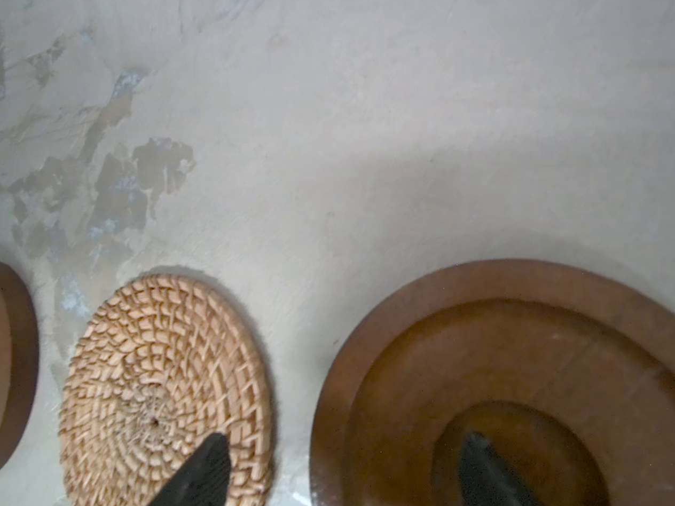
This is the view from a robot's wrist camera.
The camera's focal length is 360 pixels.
Operator: Given point (398, 226) and the wooden coaster located at (615, 337), return the one farther from the camera.
Robot: Point (398, 226).
Operator: Distance of the rattan coaster located at (148, 370) from camera < 31 centimeters? Return a boolean.
Robot: true
Operator: What's the camera depth reading for point (302, 440)? Roughly is fine.
Robot: 12 centimeters from the camera.
Operator: Would you say point (453, 112) or point (617, 357) is farther from the camera?
Robot: Point (453, 112), by depth.
Operator: Compute the depth of point (287, 155) in camera coordinates. Roughly is fine.
Robot: Close to 14 centimeters.
Operator: Check whether the distance from the camera to point (159, 355) is below 9 centimeters. Return a boolean.
Robot: false
